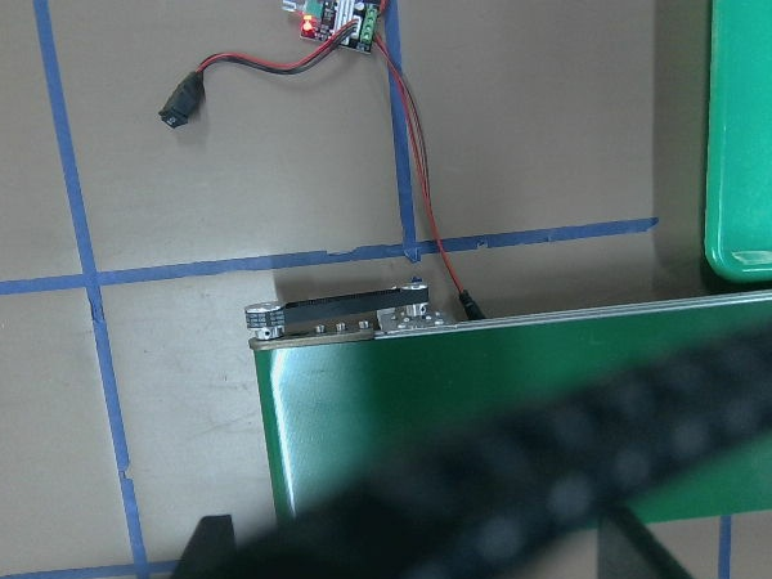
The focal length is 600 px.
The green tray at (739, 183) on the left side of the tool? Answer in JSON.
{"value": false}
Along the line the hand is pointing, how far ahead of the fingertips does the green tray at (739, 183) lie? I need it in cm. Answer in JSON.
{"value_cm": 29.2}
